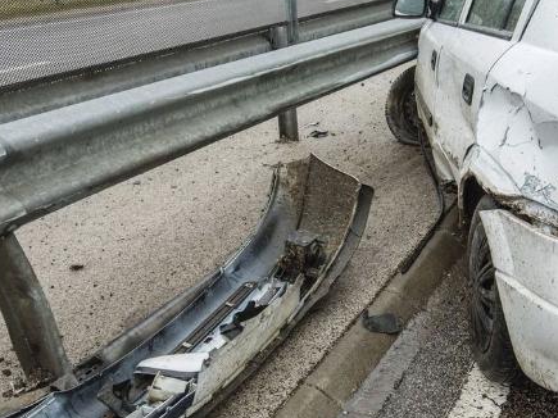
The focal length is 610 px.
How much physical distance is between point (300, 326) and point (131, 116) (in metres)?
1.17

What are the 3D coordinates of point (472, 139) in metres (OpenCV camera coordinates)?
(0.79, -0.29, 2.39)

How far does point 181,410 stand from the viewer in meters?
1.98

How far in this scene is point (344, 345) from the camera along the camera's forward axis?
2.59 meters

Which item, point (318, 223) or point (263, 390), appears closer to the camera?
point (263, 390)

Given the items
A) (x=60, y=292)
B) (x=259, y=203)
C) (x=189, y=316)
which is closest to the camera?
(x=189, y=316)

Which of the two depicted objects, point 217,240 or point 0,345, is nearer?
point 0,345

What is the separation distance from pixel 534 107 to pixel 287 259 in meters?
1.39

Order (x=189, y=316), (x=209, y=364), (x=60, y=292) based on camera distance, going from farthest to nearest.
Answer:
(x=60, y=292), (x=189, y=316), (x=209, y=364)

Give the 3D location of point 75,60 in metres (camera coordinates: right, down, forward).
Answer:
(-1.02, -0.76, 3.27)

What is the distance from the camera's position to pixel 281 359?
2549mm

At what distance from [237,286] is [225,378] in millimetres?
618

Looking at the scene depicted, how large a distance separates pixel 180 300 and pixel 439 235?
155 centimetres

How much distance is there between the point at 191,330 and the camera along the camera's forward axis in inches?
98.0

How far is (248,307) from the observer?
2.54 metres

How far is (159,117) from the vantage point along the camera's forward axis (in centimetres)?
231

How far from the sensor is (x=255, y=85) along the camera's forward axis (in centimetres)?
282

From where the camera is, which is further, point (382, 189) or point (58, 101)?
point (382, 189)

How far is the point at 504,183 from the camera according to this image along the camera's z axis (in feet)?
6.17

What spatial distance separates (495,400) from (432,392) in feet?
0.77

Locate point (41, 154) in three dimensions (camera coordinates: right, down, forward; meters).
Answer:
(-0.69, -0.16, 1.92)

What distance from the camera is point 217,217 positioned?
3792 mm

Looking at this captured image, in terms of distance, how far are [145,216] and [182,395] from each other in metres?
2.02
